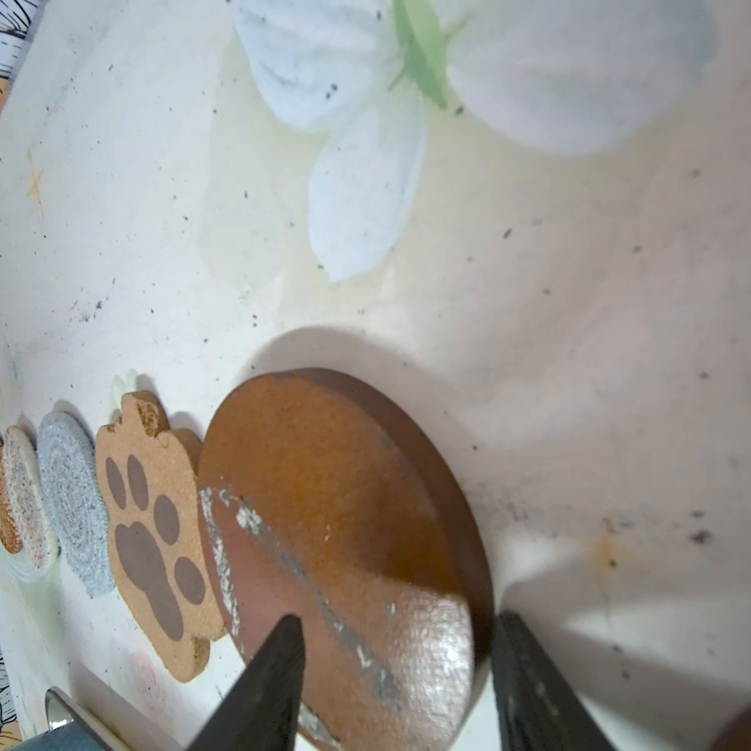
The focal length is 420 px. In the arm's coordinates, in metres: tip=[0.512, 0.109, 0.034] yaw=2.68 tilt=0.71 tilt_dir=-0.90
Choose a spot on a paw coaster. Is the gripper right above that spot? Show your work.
Paw coaster: at (144, 455)
Going straight down, the gripper lands at: (406, 625)
Gap right in the picture ≈ -0.144 m
Gap up in the picture ≈ 0.010 m
Picture right, in the arm's axes = (cos(yaw), sin(yaw)) = (cos(2.68), sin(2.68)) = (-0.895, 0.445)
Picture up, in the arm's axes = (-sin(yaw), cos(yaw)) = (-0.445, -0.895)
Move = gap right × picture right + gap up × picture up = -0.144 × (-0.895, 0.445) + 0.010 × (-0.445, -0.895) = (0.124, -0.073) m
Target = tip + move = (0.512, 0.109) + (0.124, -0.073) = (0.636, 0.036) m
Distance to move = √(0.124² + (-0.073)²) = 0.144 m
Lined up (within 0.02 m)? 0.144 ≥ 0.02, so no
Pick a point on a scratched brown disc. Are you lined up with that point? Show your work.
Scratched brown disc: at (341, 538)
Going straight down, the gripper lands at: (406, 625)
Gap right in the picture ≈ -0.021 m
Gap up in the picture ≈ 0.014 m
Picture right, in the arm's axes = (cos(yaw), sin(yaw)) = (cos(2.68), sin(2.68)) = (-0.895, 0.445)
Picture up, in the arm's axes = (-sin(yaw), cos(yaw)) = (-0.445, -0.895)
Move = gap right × picture right + gap up × picture up = -0.021 × (-0.895, 0.445) + 0.014 × (-0.445, -0.895) = (0.013, -0.022) m
Target = tip + move = (0.512, 0.109) + (0.013, -0.022) = (0.525, 0.087) m
Distance to move = √(0.013² + (-0.022)²) = 0.026 m
Lined up (within 0.02 m)? 0.026 ≥ 0.02, so no
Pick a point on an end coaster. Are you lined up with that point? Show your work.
End coaster: at (19, 457)
Going straight down, the gripper lands at: (406, 625)
Gap right in the picture ≈ -0.357 m
Gap up in the picture ≈ -0.031 m (measured parallel to the ground, though from here the point appears above the landing spot)
Picture right, in the arm's axes = (cos(yaw), sin(yaw)) = (cos(2.68), sin(2.68)) = (-0.895, 0.445)
Picture up, in the arm's axes = (-sin(yaw), cos(yaw)) = (-0.445, -0.895)
Move = gap right × picture right + gap up × picture up = -0.357 × (-0.895, 0.445) + (-0.031) × (-0.445, -0.895) = (0.333, -0.131) m
Target = tip + move = (0.512, 0.109) + (0.333, -0.131) = (0.845, -0.022) m
Distance to move = √(0.333² + (-0.131)²) = 0.358 m
Lined up (within 0.02 m)? 0.358 ≥ 0.02, so no
